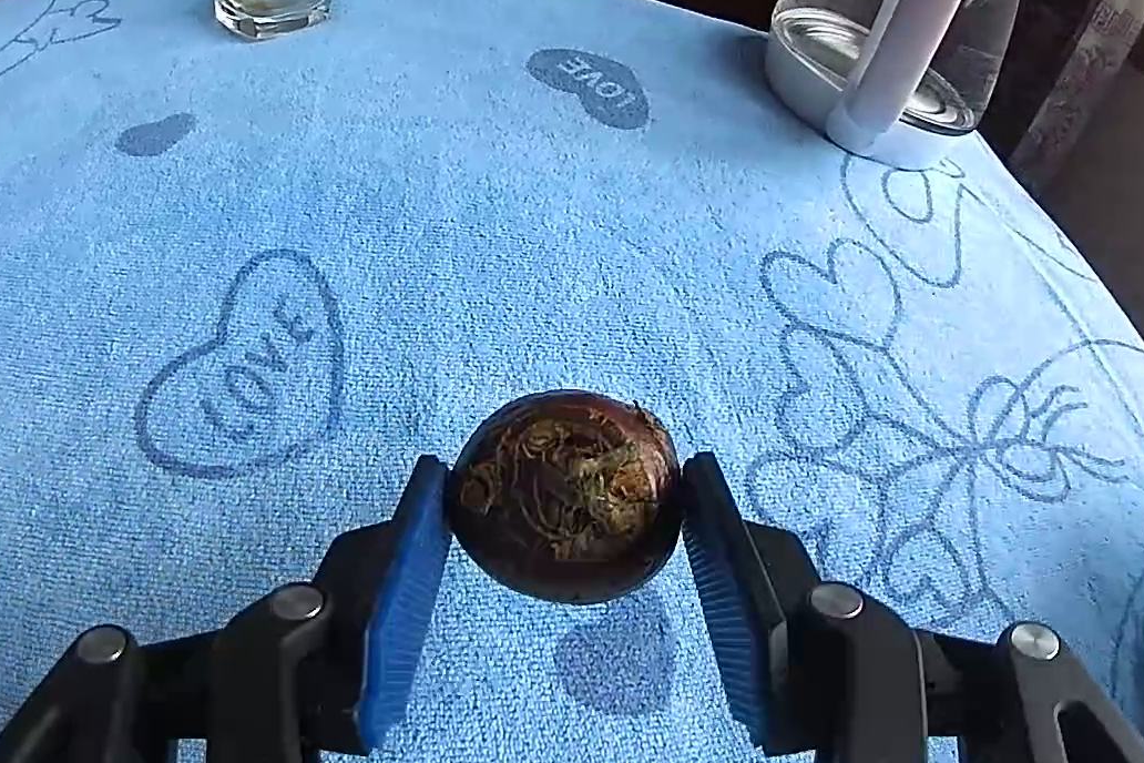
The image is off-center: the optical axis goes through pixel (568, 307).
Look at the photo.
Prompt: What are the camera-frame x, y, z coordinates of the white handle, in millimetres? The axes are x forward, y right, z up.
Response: (278, 164, 131)

